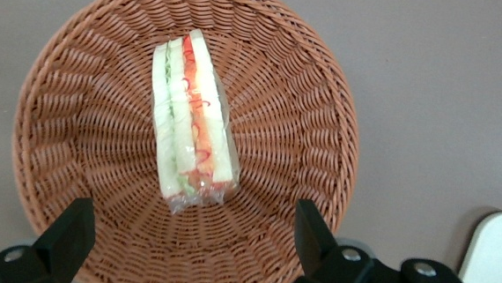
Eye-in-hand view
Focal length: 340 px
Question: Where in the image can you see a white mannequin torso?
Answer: I can't find the white mannequin torso in this picture.

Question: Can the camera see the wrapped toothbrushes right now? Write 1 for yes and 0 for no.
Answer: 0

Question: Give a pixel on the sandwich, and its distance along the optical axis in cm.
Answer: <192, 127>, 23.5 centimetres

